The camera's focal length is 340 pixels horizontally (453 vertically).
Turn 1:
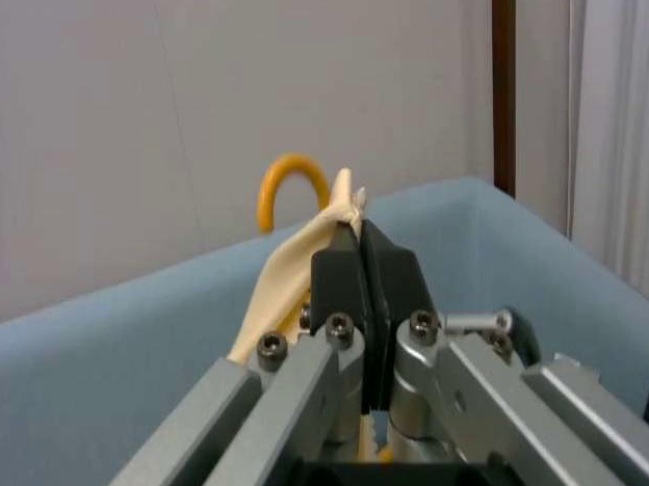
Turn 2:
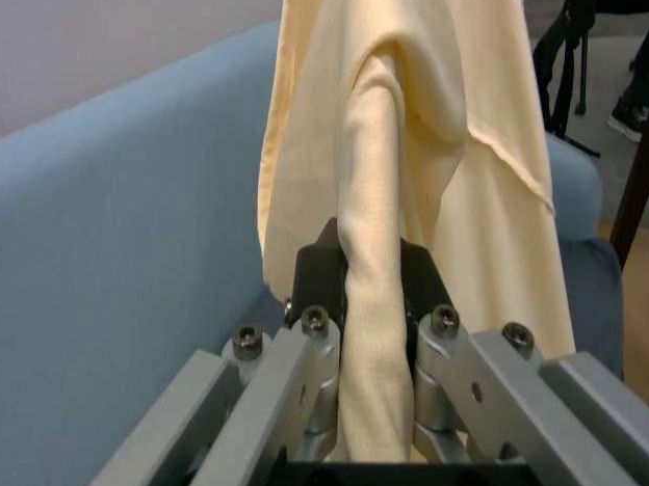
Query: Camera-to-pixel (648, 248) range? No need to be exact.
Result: 123cm.
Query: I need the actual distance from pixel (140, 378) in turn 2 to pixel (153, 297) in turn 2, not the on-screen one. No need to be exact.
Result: 11cm.
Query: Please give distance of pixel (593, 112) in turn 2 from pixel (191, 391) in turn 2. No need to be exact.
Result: 250cm.
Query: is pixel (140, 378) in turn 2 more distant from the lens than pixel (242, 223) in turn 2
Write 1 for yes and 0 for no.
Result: 0
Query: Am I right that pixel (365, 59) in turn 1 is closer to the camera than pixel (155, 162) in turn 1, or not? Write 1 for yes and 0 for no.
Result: 0
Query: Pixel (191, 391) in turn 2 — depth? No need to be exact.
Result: 7cm.
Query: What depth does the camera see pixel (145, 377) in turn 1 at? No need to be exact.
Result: 57cm.
